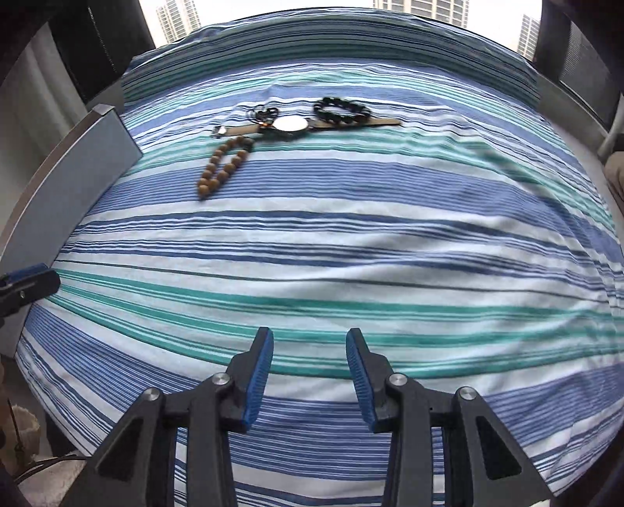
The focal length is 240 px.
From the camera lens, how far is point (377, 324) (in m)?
0.140

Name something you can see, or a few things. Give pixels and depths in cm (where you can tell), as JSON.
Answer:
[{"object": "wristwatch", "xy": [291, 125], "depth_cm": 22.6}, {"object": "black bead bracelet", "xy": [341, 110]}, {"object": "striped bedspread", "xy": [350, 242], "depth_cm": 16.5}, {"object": "brown wooden bead bracelet", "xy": [224, 166]}]

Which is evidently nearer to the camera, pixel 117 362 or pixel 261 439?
pixel 261 439

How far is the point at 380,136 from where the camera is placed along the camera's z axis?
21.9 cm

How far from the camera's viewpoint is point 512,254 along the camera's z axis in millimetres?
147

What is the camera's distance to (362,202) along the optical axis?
181 mm

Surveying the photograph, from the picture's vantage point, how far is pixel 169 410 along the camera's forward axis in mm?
62

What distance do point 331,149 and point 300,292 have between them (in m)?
0.148

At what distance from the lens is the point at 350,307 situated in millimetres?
146

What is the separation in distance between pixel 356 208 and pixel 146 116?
0.525 m

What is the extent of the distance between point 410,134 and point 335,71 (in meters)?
0.246

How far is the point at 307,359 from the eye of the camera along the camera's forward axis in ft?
0.443

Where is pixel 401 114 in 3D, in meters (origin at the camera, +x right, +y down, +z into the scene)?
(0.117, -0.195, 0.241)

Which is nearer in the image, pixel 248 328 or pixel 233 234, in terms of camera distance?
pixel 248 328

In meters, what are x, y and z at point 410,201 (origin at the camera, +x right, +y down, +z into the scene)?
(0.082, -0.055, 0.177)

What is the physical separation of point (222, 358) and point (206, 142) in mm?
250

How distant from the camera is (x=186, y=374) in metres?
0.135

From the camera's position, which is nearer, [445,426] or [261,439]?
[445,426]
